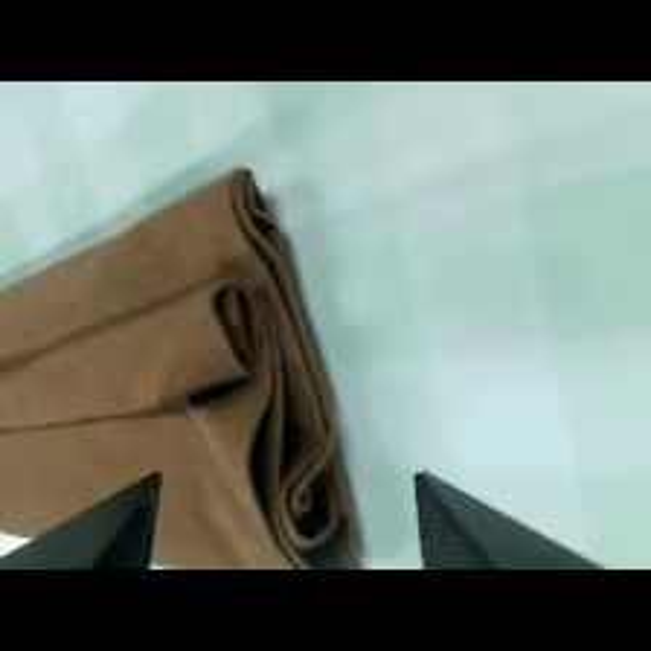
Depth to pixel (338, 399), please. Tell me briefly.
Answer: From the lens, pixel (338, 399) is about 26.0 centimetres away.
Looking at this photo, would you say pixel (143, 536) is nearer to the camera than pixel (411, 524)?
Answer: Yes
How far apart, point to point, are pixel (626, 483) and pixel (143, 536)? Use a full sentence.
Answer: Taking depth into account, pixel (626, 483) and pixel (143, 536) are 13.7 centimetres apart.
What is the true 3D distance from pixel (571, 373) to pixel (501, 161)? Use a full sentence.
Answer: The actual distance between pixel (571, 373) and pixel (501, 161) is close to 6.4 centimetres.
What's the depth to pixel (614, 263)? Use a full sentence.
Answer: The distance from the camera to pixel (614, 263) comes out to 17.7 centimetres.
